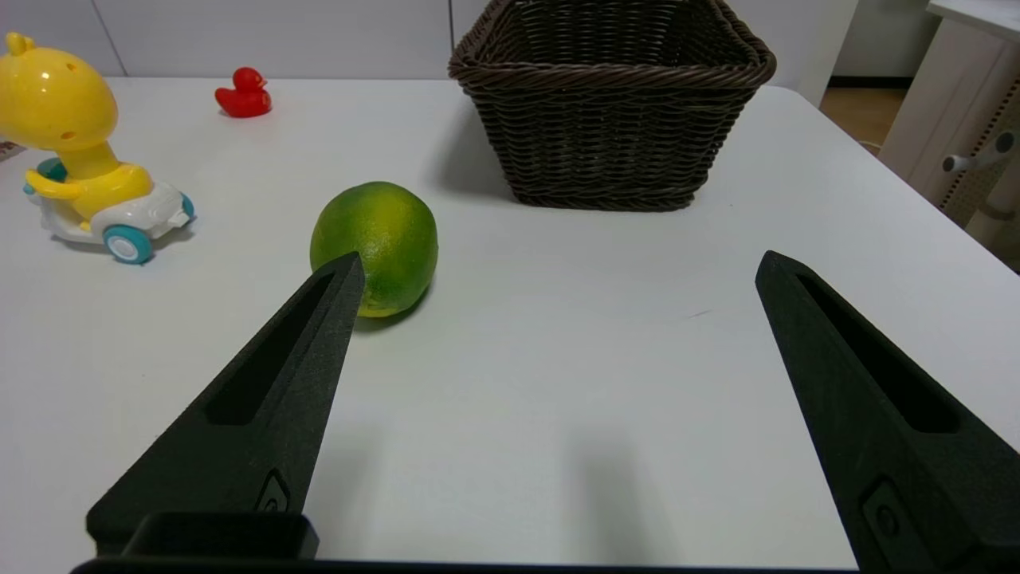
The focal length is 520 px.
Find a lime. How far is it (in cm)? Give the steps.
Pixel: (375, 248)
Endpoints: (330, 200), (425, 292)
Size in pixels = √((425 − 330)² + (292 − 200)²) = 132 px
True size ≈ 6.7 cm
Depth = focal length × true size / size in pixels = 520 × 6.7 / 132 = 26.4 cm
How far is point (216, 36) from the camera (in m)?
0.59
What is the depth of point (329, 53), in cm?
59.9
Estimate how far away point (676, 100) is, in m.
0.30
